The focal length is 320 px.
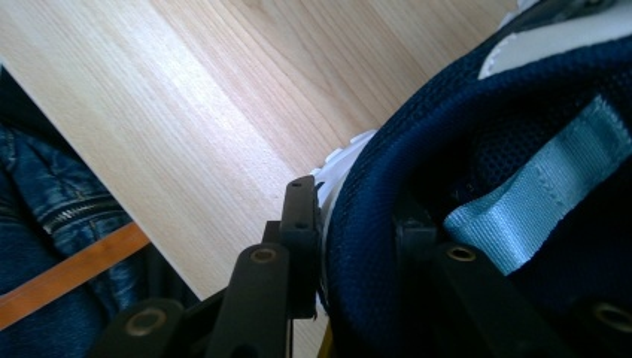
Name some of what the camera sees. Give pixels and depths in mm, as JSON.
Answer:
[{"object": "navy padded collar", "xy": [373, 224], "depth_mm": 74}, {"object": "denim sleeve", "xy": [52, 209], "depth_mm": 211}]

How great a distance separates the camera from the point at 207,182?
16.4cm

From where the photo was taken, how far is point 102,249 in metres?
0.21

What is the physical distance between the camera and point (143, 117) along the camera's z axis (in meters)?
0.17

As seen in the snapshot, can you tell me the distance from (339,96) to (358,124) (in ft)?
0.05

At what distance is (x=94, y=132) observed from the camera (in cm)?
17.0

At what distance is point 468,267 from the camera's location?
65mm

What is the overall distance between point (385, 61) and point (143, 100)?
12.1 centimetres

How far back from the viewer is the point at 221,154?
0.16 m

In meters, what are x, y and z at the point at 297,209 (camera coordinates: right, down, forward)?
(-0.005, 0.008, 0.089)

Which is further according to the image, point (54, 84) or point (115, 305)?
point (115, 305)

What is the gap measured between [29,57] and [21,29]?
0.048 feet

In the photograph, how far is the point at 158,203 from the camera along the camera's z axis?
0.17m

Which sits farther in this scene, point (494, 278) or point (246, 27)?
point (246, 27)

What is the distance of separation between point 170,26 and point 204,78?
31 millimetres

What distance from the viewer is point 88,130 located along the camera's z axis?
0.561ft

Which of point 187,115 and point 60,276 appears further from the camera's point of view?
point 60,276

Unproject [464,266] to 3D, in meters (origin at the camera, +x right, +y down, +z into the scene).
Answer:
(0.030, 0.017, 0.065)
